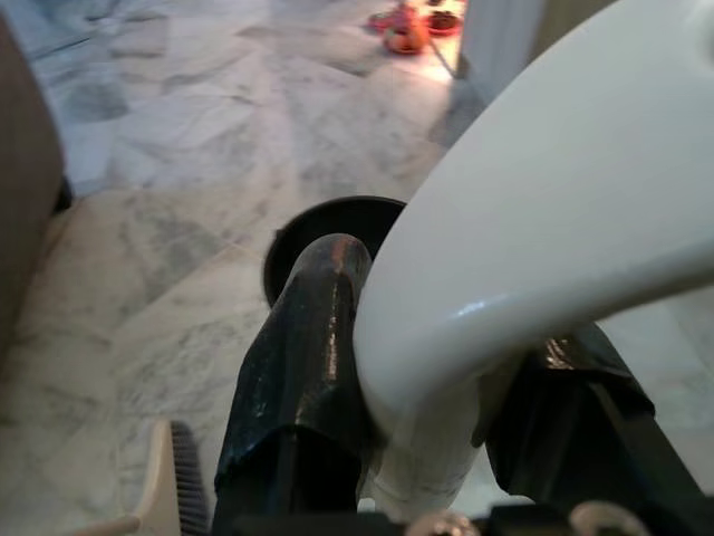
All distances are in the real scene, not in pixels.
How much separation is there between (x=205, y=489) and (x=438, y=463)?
781 millimetres

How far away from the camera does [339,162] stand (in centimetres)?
122.8

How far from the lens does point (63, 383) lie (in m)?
0.856

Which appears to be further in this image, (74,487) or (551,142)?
(74,487)

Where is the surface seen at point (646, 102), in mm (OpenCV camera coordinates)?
(36, -20, 57)

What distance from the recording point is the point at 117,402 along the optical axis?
831mm

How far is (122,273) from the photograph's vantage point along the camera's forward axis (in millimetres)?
995

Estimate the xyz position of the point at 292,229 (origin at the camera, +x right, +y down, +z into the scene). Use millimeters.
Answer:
(-99, -47, 692)

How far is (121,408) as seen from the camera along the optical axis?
82.5cm

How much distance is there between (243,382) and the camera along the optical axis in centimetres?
6.7

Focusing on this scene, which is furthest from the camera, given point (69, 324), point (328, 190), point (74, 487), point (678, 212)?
point (328, 190)

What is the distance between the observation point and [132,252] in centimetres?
103.3

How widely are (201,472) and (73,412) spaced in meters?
0.289

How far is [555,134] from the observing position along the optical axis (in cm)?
6.4

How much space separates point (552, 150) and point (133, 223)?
3.872ft

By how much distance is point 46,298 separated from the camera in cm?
95.8

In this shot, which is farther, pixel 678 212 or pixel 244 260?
pixel 244 260

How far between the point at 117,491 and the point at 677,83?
0.919 m

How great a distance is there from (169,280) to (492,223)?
100.9cm

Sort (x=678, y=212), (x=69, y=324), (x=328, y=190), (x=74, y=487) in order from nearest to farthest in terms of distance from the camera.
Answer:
(x=678, y=212), (x=74, y=487), (x=69, y=324), (x=328, y=190)

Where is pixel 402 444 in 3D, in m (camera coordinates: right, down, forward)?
(0.007, 0.028, 0.068)

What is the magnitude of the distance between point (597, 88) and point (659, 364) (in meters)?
0.982
